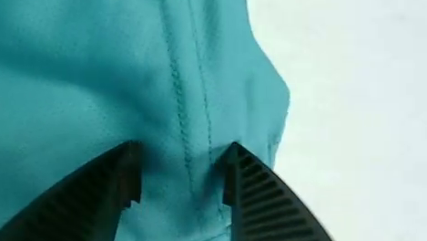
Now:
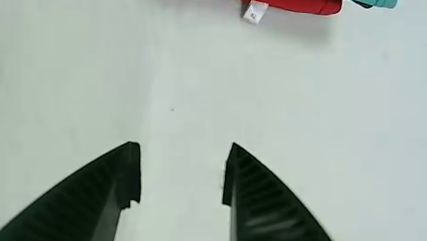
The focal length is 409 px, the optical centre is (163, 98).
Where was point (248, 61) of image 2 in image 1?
out of view
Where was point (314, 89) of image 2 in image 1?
out of view
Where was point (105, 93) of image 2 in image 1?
out of view
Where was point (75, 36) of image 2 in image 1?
out of view
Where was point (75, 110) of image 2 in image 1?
out of view
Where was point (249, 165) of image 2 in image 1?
on the gripper
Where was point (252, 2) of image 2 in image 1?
out of view
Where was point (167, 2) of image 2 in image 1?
out of view
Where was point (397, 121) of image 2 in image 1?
out of view
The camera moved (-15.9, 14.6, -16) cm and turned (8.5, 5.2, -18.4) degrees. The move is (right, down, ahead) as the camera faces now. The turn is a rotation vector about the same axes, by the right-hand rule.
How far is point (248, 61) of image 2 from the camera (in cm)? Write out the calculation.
Same point in image 1: out of view, so can't triangulate
Estimated depth ≈ 30.6 cm
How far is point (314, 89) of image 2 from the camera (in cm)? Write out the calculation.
Same point in image 1: out of view, so can't triangulate
Estimated depth ≈ 32.1 cm
